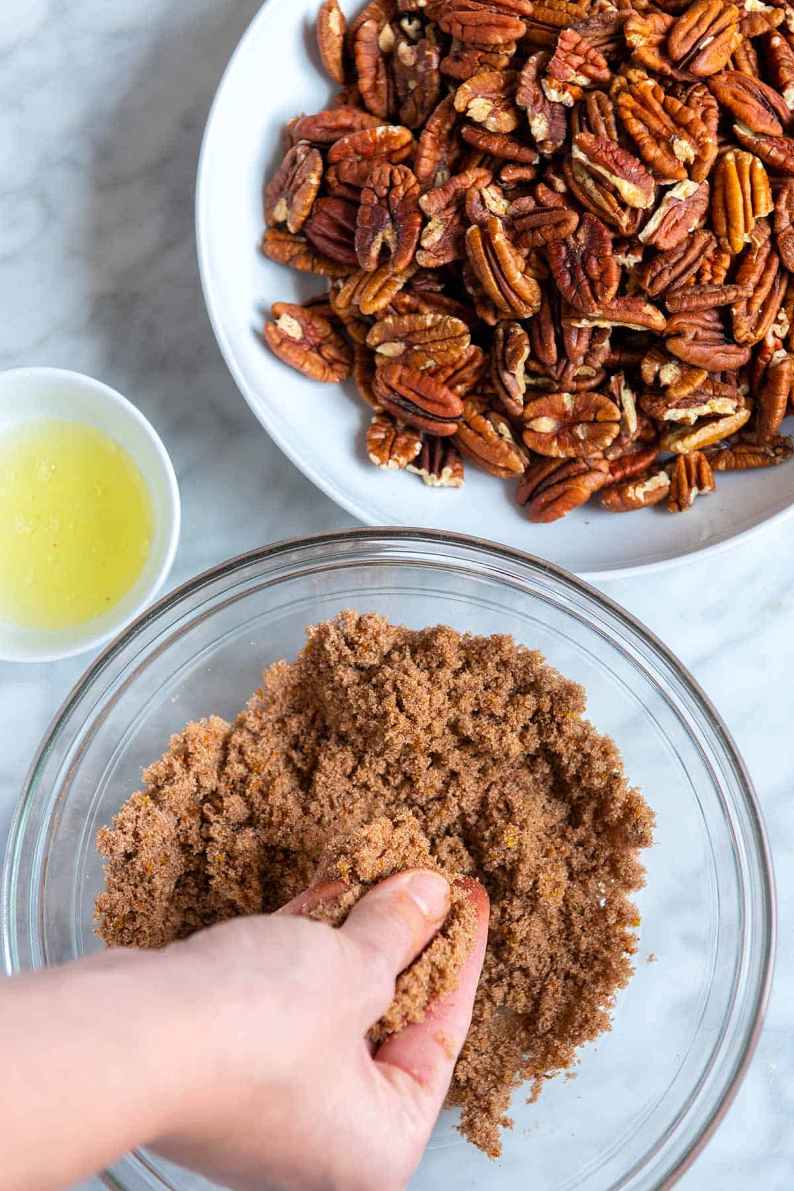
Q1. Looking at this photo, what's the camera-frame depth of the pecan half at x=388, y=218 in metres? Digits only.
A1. 0.396

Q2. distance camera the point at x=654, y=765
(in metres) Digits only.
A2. 0.410

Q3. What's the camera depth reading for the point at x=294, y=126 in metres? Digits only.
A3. 0.416

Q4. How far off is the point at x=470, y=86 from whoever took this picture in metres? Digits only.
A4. 0.391

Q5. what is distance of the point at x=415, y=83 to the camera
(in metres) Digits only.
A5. 0.406

